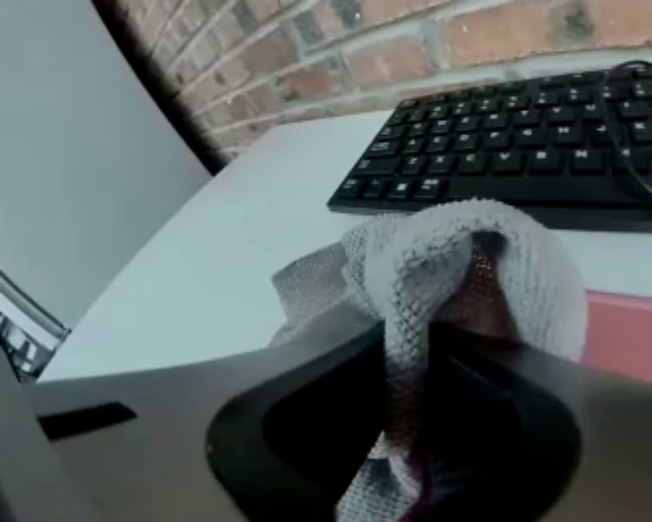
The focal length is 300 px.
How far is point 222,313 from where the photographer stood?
0.696 feet

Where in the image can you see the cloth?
(455,263)

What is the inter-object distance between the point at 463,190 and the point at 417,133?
0.071 metres

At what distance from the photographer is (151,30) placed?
19.56 inches

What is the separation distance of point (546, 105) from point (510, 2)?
0.093 meters

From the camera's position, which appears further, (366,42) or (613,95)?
(366,42)

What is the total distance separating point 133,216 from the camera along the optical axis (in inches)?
25.34

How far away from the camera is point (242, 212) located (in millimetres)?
303

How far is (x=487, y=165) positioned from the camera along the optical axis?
0.128 metres

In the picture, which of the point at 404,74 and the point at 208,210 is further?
the point at 208,210

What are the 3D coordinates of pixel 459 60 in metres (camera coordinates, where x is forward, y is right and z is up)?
(0.192, 0.107, 0.166)

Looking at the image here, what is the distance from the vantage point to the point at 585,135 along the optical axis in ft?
0.316

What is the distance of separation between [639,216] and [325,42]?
1.054 feet

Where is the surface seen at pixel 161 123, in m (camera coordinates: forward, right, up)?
(0.620, -0.391, 0.283)

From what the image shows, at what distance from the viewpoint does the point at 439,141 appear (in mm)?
159

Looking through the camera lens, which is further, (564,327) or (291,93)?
(291,93)

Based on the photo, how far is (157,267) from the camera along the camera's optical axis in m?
0.337

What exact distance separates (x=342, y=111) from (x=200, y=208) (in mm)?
221
